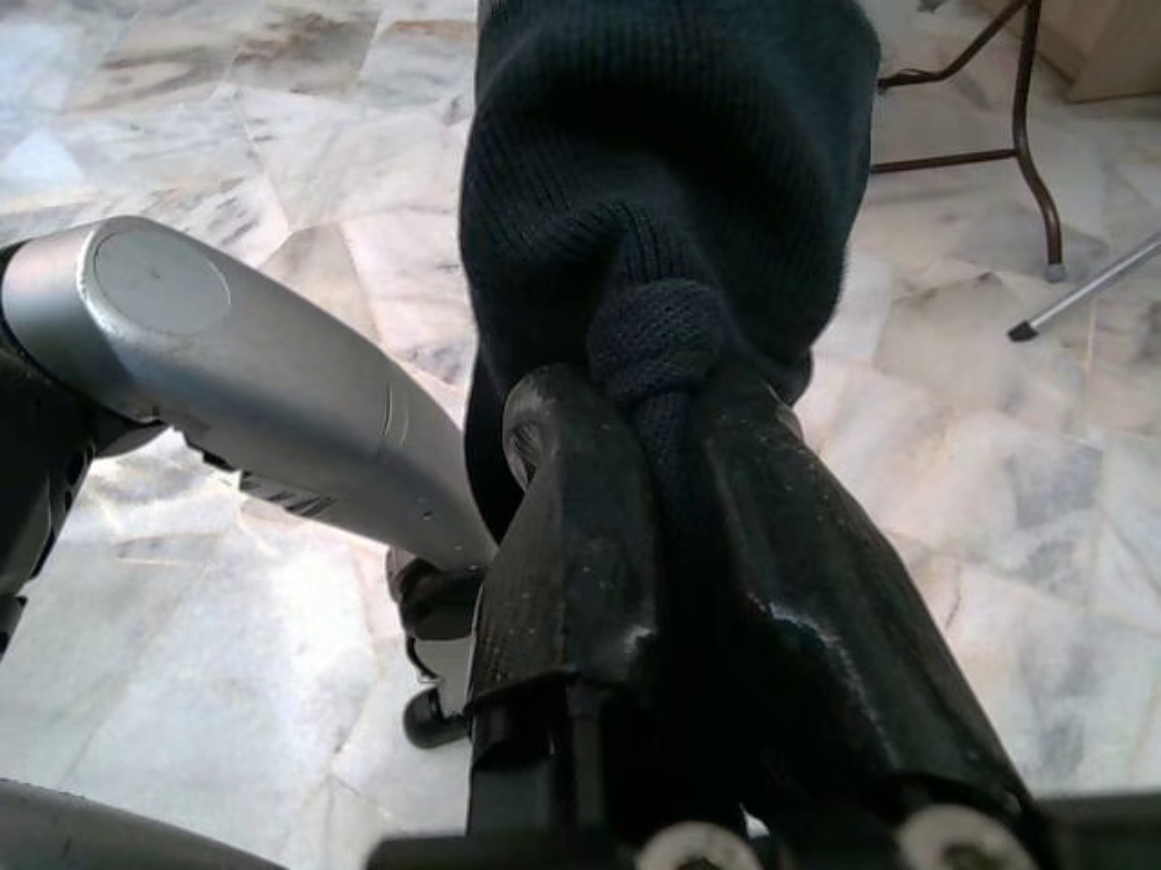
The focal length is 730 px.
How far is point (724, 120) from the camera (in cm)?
8.7
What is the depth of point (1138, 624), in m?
0.857
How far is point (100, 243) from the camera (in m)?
0.269
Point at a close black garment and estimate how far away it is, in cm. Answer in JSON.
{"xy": [666, 167], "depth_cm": 9.1}
